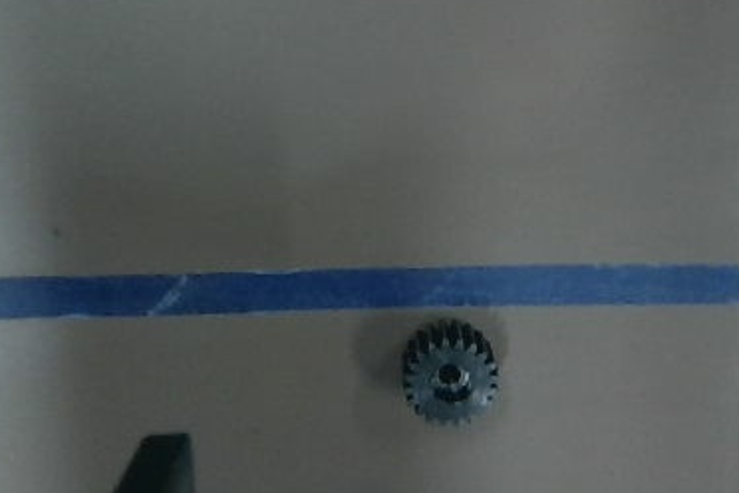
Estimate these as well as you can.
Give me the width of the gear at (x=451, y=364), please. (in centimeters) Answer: 2 centimeters
